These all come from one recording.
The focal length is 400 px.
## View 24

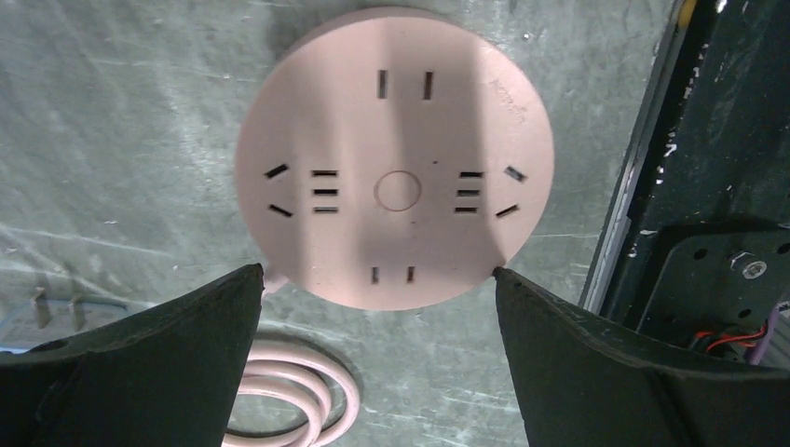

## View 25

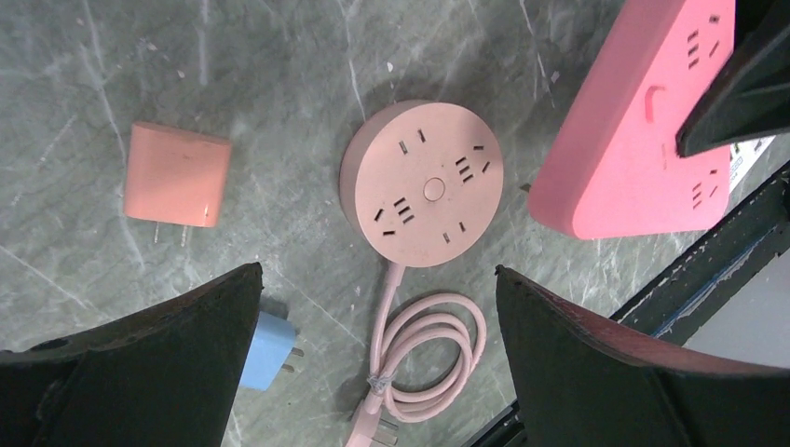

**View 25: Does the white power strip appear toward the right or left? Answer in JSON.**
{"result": "right"}

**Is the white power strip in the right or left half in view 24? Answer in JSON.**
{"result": "left"}

